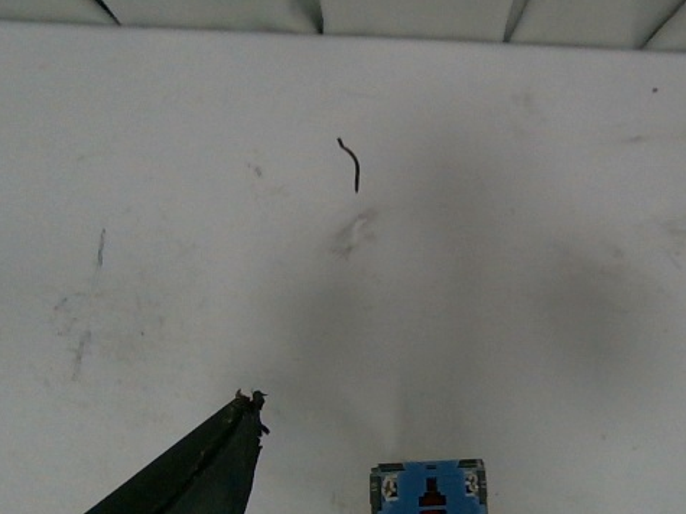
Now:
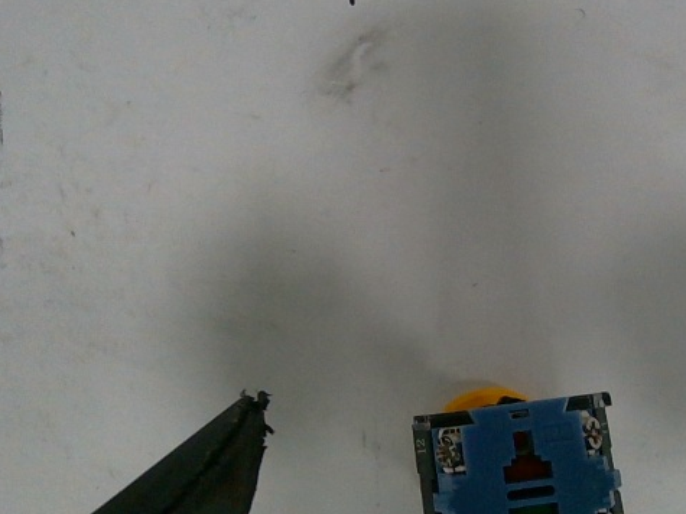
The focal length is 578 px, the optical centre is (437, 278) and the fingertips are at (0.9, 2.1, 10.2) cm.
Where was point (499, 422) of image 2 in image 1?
[419, 471]
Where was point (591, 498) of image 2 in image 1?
out of view
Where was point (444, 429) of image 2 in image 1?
[388, 474]
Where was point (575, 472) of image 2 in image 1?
[459, 503]
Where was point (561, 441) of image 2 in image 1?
[452, 484]
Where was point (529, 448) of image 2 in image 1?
[434, 487]
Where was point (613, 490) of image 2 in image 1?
out of view
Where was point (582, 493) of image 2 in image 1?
out of view
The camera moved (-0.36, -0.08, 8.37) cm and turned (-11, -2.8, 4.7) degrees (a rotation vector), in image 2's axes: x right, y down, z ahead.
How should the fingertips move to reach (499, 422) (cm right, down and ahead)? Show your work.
Match in image 1: (419, 471)
Lens distortion: small
Without the rotation = (419, 471) rotated by (11, 2.8, -4.7) degrees = (458, 354)
Parallax in y = 354 - 422 = -68 px
Pixels from centre = 354 - 278 = 76 px
Depth = (focal length · move down - pixels from centre · move ahead) / parallax = (578 · (-0.08) - 76 · 8.37) / (-68) = (-46.24 - 636.12) / (-68) = -682.36 / (-68) = 10.0 cm
Right of the camera = (x - centre x) · depth / focal length = (499 - 437) · 10.0 / 578 = 1.1 cm
Down from the camera = (y - centre y) · depth / focal length = (422 - 278) · 10.0 / 578 = 2.5 cm
Offset = (right, down, depth) - fingertips = (1.1, 2.5, 10.0) - (0.9, 2.1, 10.2) = (0.2, 0.4, -0.2) cm
Would closing now pinch that exact spot? yes
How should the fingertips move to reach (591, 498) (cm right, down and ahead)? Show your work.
Match in image 1: out of view, so can't triangulate
Estimated depth ≈ 9.8 cm
Right of the camera = (x - centre x) · depth / focal length = (591 - 437) · 9.8 / 578 = 2.6 cm
Down from the camera = (y - centre y) · depth / focal length = (498 - 278) · 9.8 / 578 = 3.7 cm
Offset = (right, down, depth) - fingertips = (2.6, 3.7, 9.8) - (0.9, 2.1, 10.2) = (1.7, 1.6, -0.4) cm
Would closing now pinch that exact spot? maybe
